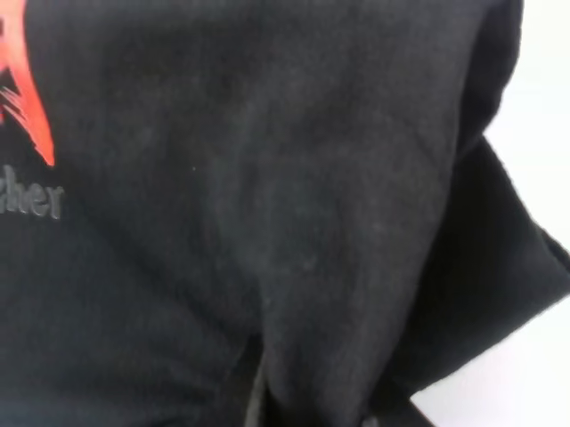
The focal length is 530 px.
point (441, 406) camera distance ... 17.0 centimeters.
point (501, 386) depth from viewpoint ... 17.0 centimeters.
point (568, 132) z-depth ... 17.9 centimeters.
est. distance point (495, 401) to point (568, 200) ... 6.9 centimeters.
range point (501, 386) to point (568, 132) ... 8.5 centimeters.
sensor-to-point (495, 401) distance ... 17.0 centimeters.
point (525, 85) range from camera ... 18.3 centimeters.
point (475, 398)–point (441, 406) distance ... 1.1 centimeters.
